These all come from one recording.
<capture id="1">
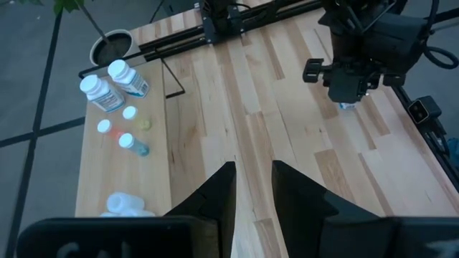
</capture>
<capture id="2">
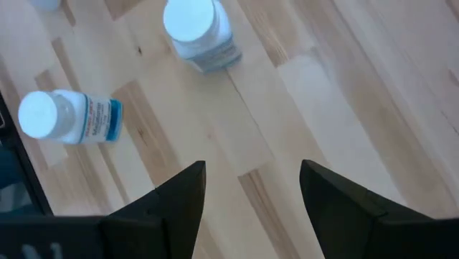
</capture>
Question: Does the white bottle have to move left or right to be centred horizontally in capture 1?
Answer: Right.

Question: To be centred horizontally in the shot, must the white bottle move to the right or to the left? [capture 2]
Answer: Right.

